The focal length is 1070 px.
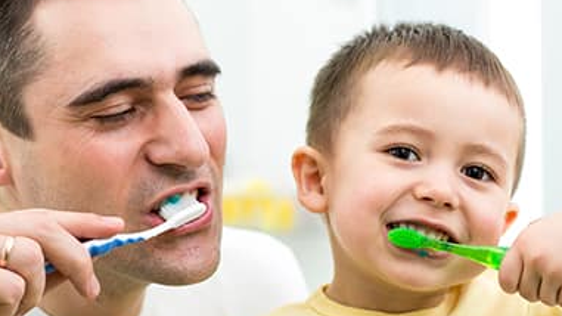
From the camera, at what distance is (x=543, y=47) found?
1.41m

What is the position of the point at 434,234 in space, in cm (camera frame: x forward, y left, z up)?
(96, -14, -7)

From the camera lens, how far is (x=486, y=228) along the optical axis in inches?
38.0

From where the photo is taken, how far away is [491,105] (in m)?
0.98

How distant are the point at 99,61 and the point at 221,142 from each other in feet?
0.54

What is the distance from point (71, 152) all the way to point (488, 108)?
0.43 metres

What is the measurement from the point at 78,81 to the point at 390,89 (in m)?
0.33

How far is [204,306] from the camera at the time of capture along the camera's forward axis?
4.45 ft

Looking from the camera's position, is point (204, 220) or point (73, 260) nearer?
point (73, 260)

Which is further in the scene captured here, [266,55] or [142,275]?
[266,55]

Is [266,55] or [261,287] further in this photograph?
[266,55]

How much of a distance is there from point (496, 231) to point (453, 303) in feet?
0.33

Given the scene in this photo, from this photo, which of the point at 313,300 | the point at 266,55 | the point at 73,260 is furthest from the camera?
the point at 266,55

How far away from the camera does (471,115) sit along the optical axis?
38.1 inches

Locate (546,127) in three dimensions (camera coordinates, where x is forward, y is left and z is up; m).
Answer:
(1.41, -0.35, 0.04)

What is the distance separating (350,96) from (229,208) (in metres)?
1.44

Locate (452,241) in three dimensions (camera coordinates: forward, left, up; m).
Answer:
(0.96, -0.15, -0.07)

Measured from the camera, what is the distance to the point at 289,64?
99.9 inches

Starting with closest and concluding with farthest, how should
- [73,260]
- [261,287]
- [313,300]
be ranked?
[73,260] → [313,300] → [261,287]

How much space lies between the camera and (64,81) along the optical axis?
112 cm

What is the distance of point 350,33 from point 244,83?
278 mm

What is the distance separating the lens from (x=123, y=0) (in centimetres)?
115

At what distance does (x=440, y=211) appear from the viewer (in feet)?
3.12
